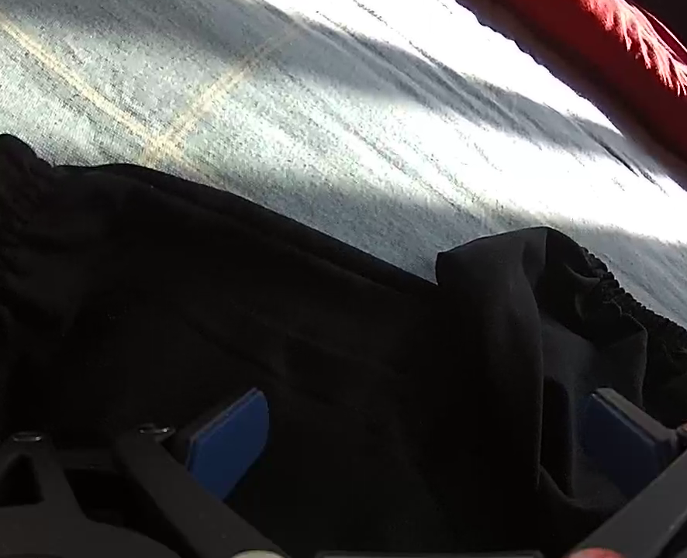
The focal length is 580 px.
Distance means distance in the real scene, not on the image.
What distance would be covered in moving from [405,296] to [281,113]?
0.372 feet

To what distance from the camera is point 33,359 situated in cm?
14.2

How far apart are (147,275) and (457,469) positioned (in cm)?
12.2

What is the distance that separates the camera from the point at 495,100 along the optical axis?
45.5 centimetres

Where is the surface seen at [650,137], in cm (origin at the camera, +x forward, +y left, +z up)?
(72.8, -43.5, 20.4)

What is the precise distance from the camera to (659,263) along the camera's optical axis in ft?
1.523

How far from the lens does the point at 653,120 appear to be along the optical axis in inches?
29.00

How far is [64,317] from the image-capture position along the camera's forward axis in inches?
5.96

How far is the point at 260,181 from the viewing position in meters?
0.240

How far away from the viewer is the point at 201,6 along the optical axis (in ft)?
0.947

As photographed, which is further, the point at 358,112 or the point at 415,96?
the point at 415,96

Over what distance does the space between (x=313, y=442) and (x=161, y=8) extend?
22.8 centimetres

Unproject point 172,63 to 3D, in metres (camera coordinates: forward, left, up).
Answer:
(0.250, 0.083, 0.099)

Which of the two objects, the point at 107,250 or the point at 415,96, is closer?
the point at 107,250

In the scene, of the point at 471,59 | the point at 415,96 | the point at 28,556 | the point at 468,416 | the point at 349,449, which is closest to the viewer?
the point at 28,556

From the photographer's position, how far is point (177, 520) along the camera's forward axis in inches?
2.86
